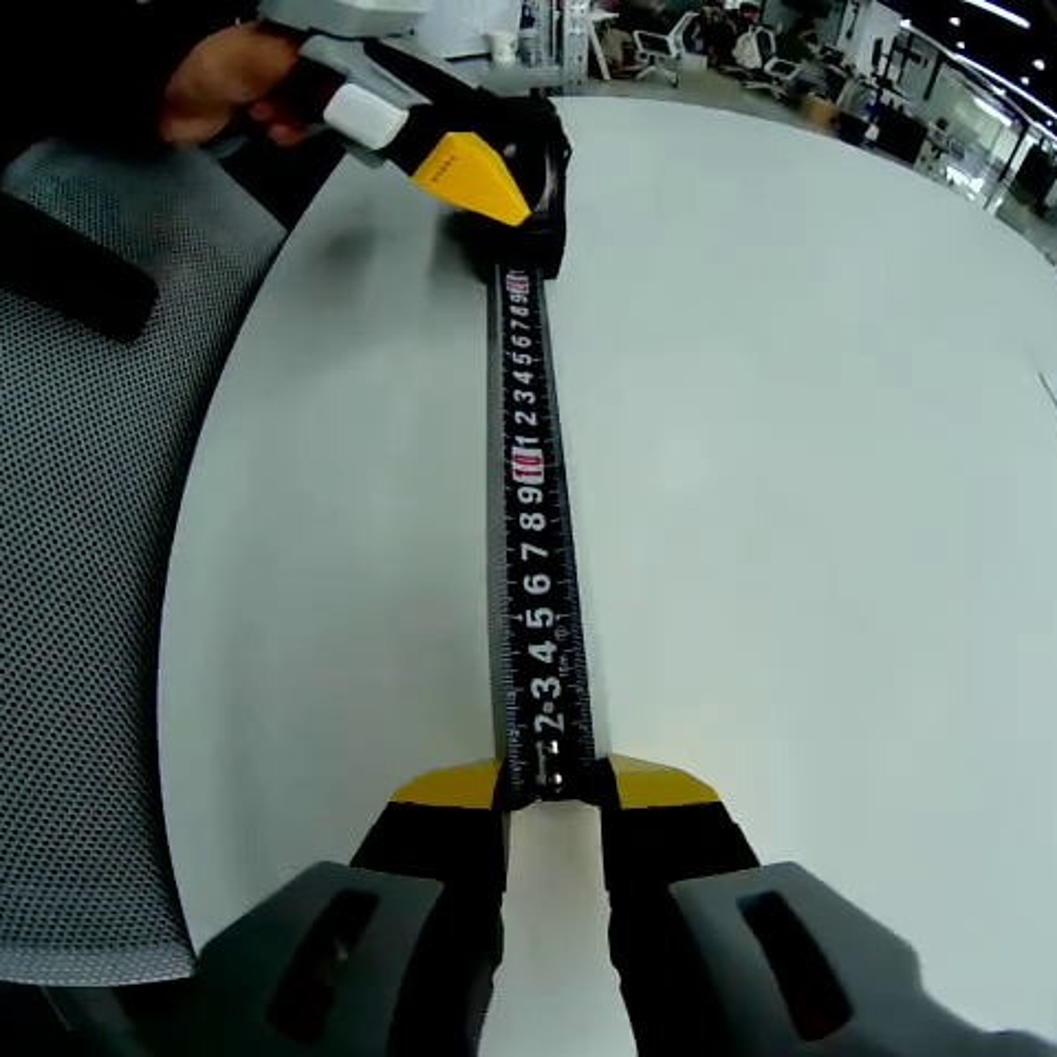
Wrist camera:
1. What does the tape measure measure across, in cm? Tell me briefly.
Probably around 2.3 centimetres.
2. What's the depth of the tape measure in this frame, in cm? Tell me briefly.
It's 12.1 centimetres away.
